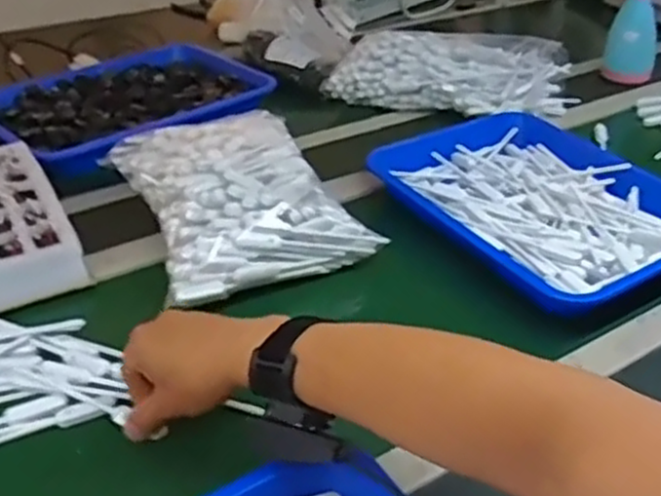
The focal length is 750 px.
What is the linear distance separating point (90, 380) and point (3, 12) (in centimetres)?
192.3

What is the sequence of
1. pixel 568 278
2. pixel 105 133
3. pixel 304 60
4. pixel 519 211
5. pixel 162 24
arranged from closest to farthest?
pixel 568 278
pixel 519 211
pixel 105 133
pixel 304 60
pixel 162 24

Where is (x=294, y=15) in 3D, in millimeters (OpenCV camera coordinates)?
(-53, -382, 1242)

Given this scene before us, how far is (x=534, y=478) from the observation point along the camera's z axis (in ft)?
1.225

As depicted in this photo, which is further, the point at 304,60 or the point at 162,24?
the point at 162,24

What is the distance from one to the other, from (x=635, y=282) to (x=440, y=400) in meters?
0.371

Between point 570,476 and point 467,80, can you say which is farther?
point 467,80

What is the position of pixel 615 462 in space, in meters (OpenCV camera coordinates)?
(0.137, 0.103, 0.347)

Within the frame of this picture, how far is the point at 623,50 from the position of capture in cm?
116.9

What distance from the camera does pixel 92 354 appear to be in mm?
677

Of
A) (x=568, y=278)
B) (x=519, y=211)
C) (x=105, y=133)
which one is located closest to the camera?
(x=568, y=278)

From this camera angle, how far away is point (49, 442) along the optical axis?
2.014ft

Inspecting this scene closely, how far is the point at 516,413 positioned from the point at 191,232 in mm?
439

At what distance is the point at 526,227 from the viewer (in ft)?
2.572

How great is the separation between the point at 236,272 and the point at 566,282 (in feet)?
1.044

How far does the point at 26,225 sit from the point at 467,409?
54.4 centimetres

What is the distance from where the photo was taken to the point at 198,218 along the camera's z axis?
0.743 m

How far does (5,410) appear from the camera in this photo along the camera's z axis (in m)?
0.633

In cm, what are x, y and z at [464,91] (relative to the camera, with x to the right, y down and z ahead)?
(19.2, -22.2, 104.4)

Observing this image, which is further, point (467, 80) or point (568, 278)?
point (467, 80)

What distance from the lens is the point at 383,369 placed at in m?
0.438

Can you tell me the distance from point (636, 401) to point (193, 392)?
1.005 feet

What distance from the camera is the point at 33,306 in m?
0.747
